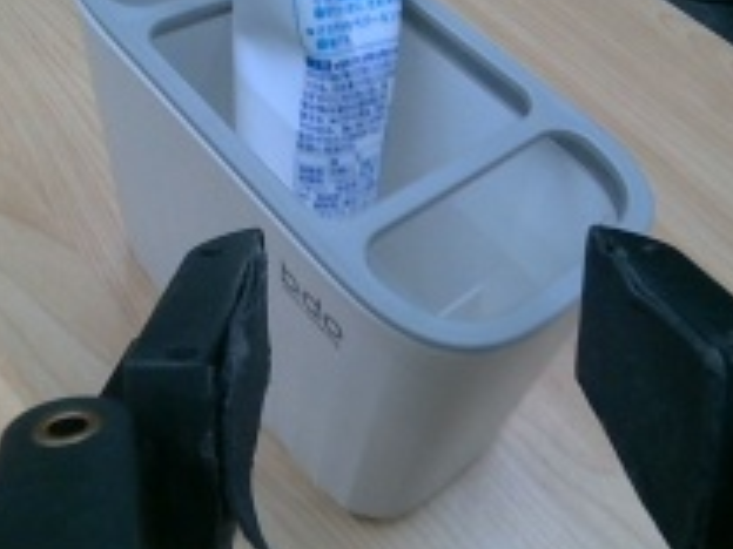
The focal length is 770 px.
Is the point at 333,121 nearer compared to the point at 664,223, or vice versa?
the point at 333,121

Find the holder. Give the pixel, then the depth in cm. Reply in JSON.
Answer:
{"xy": [199, 163], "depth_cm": 16.7}

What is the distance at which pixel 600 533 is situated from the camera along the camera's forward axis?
24.1 cm

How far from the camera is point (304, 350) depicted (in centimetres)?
17.8

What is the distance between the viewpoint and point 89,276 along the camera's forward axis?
0.875 ft

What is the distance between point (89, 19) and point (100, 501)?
14.8 centimetres

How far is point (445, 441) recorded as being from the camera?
0.190m

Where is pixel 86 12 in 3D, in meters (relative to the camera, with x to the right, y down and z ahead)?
(-0.066, -0.062, 0.176)

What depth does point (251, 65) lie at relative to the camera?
18.3 cm

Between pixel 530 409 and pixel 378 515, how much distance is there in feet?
0.220

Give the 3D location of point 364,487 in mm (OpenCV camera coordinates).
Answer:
(0, 57, 210)

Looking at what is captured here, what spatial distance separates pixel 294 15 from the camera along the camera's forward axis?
0.170 m

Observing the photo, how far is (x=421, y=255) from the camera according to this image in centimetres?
21.9

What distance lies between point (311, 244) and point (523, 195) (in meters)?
0.069

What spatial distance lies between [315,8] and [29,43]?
214mm

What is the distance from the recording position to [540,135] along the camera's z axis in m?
0.178

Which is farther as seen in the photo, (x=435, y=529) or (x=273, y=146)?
(x=435, y=529)

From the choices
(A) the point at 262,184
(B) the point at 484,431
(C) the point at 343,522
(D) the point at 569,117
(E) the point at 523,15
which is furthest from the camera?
(E) the point at 523,15
